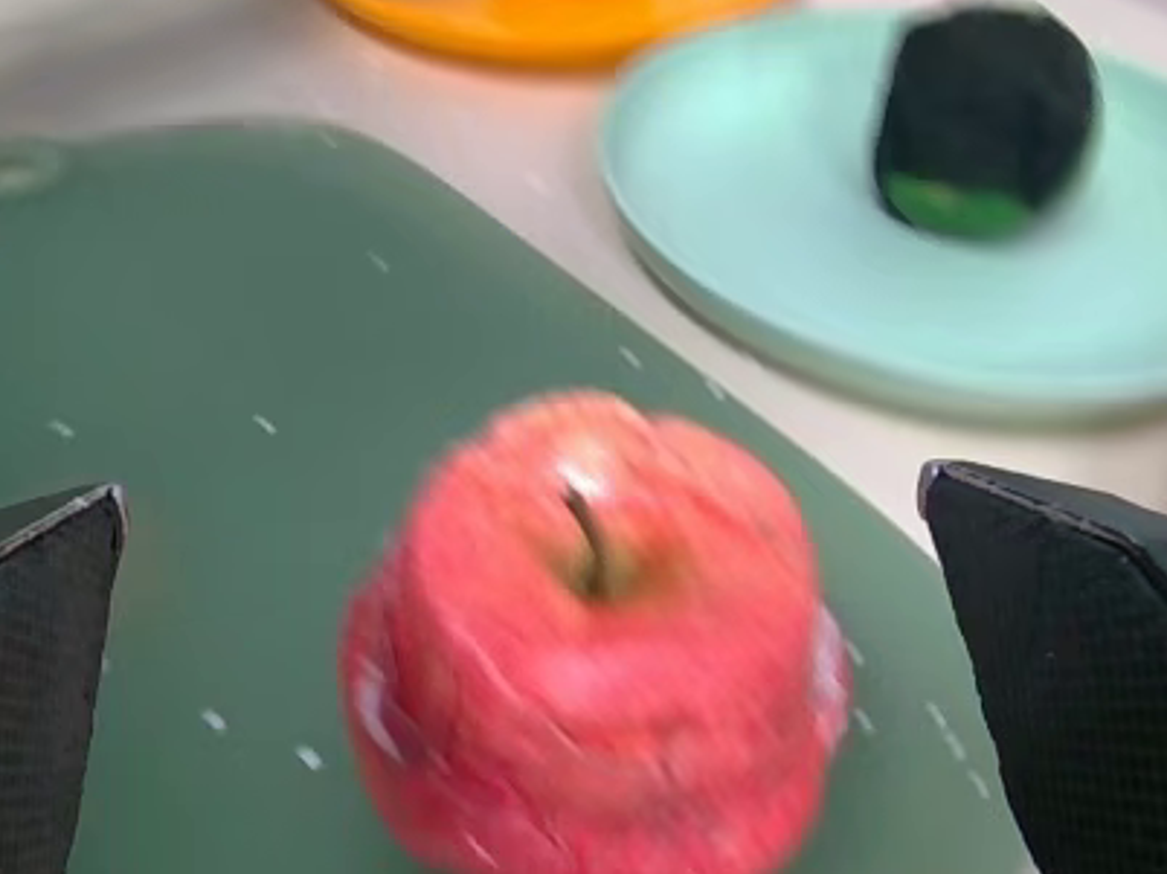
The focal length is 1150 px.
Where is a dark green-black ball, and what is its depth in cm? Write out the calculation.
Location: (994, 88)
Opposite edges: (965, 237), (1011, 7)
Size in pixels = √((1011 − 965)² + (237 − 7)²) = 235 px
Real size ≈ 6.1 cm
Distance = focal length × real size / size in pixels = 1150 × 6.1 / 235 = 29.9 cm
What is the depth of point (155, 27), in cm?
42.4
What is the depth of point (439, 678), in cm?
15.2
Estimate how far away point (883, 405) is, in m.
0.275
